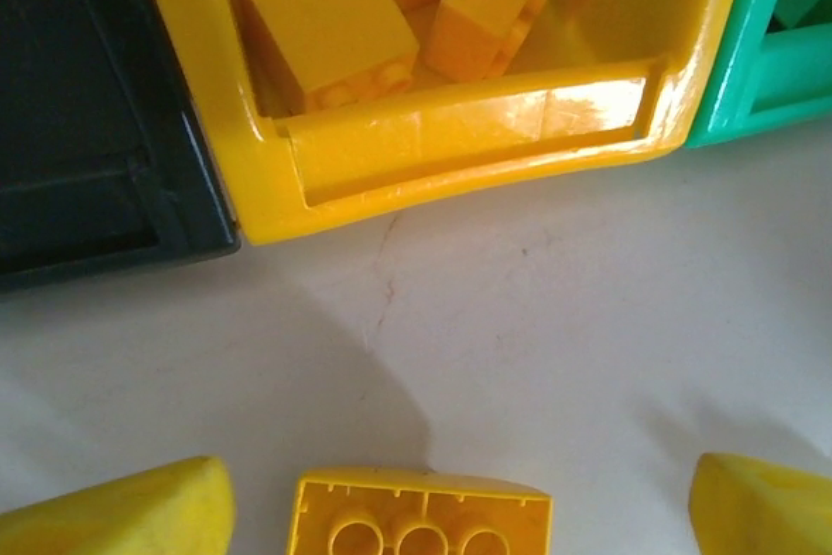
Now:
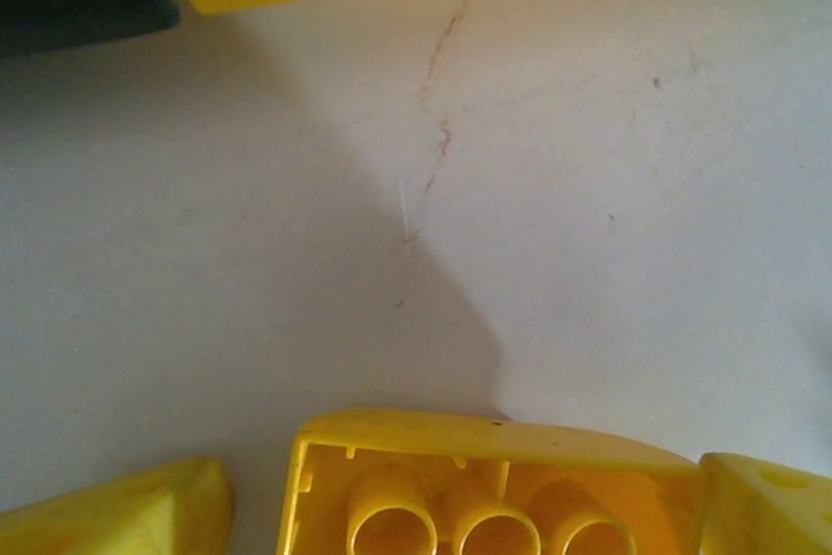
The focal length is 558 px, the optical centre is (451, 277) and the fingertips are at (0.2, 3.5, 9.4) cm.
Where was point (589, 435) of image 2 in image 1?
[485, 479]
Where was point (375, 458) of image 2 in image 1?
[346, 492]
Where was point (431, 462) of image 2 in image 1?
[381, 496]
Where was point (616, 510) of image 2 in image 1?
[496, 524]
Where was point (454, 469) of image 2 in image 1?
[393, 498]
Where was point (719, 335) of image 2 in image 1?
[576, 411]
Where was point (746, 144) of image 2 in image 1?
[585, 286]
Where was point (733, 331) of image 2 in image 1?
[585, 408]
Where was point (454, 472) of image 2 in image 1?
[394, 502]
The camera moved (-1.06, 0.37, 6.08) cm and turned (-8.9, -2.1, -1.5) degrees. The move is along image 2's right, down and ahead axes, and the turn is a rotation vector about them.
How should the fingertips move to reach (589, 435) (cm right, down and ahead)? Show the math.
Same point in image 1: (485, 479)
Lens distortion: small
With the camera's turn undone = (485, 479) rotated by (8.9, 2.1, 1.5) degrees = (500, 387)
Disparity in x = 500 - 589 = -89 px
Pixels from centre = 500 - 451 = 49 px
Depth = (focal length * move right - pixels from centre * move ahead) / disparity = (558 * (-1.06) - 49 * 6.08) / (-89) = (-591.48 - 297.92) / (-89) = -889.4 / (-89) = 10.0 cm
Right of the camera = (x - centre x) * depth / focal length = (589 - 451) * 10.0 / 558 = 2.5 cm
Down from the camera = (y - centre y) * depth / focal length = (435 - 277) * 10.0 / 558 = 2.8 cm
From the fingertips = (right, down, depth) - fingertips = (2.5, 2.8, 10.0) - (0.2, 3.5, 9.4) = (2.3, -0.7, 0.6) cm
If I closed now, would that point be between the fingertips? maybe
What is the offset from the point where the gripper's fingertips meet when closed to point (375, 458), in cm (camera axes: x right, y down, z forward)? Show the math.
Same point in image 1: (346, 492)
Lens distortion: small
With the camera's turn undone = (346, 492) rotated by (8.9, 2.1, 1.5) degrees = (367, 394)
Disparity in y = 394 - 458 = -64 px
Pixels from centre = 394 - 277 = 117 px
Depth = (focal length * move down - pixels from centre * move ahead) / disparity = (558 * 0.37 - 117 * 6.08) / (-64) = (206.46 - 711.36) / (-64) = -504.9 / (-64) = 7.9 cm
Right of the camera = (x - centre x) * depth / focal length = (375 - 451) * 7.9 / 558 = -1.1 cm
Down from the camera = (y - centre y) * depth / focal length = (458 - 277) * 7.9 / 558 = 2.6 cm
From the fingertips = (right, down, depth) - fingertips = (-1.1, 2.6, 7.9) - (0.2, 3.5, 9.4) = (-1.3, -0.9, -1.5) cm
If I closed now, would that point be between the fingertips? maybe
